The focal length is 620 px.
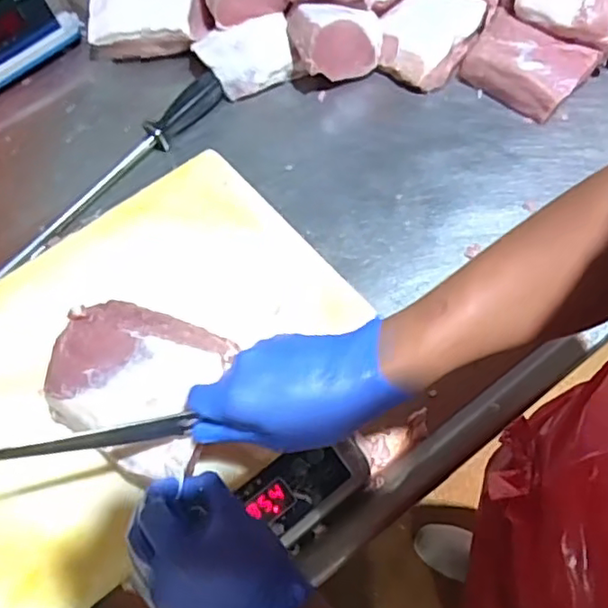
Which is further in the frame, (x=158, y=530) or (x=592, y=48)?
(x=592, y=48)

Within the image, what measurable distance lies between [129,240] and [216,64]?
1.234ft

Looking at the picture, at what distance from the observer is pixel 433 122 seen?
2.781 feet

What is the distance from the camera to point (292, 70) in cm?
89.7

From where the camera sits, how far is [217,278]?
61.2 cm

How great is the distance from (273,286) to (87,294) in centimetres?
17.4

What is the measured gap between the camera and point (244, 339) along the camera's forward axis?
577mm

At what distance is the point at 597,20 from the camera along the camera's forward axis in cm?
79.2

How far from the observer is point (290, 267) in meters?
0.588

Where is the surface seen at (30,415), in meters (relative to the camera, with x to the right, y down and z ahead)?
(-0.229, 0.098, 0.542)

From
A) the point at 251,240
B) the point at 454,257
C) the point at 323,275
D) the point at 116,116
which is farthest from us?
the point at 116,116

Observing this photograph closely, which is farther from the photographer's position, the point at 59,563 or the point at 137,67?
the point at 137,67

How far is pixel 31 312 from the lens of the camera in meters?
0.597

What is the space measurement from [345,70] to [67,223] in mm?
420

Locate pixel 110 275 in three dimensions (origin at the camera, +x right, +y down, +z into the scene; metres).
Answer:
(-0.180, -0.024, 0.610)

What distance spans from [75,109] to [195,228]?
44.4 cm

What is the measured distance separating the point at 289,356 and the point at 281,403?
0.032 m

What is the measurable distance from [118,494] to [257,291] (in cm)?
21.8

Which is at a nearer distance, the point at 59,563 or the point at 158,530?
the point at 158,530

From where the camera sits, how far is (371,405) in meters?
0.387

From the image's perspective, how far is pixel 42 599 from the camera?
0.460 metres

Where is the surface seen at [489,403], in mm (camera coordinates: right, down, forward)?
(191, 102, 604)

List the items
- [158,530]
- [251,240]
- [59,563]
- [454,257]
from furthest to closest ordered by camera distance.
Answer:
[454,257]
[251,240]
[59,563]
[158,530]
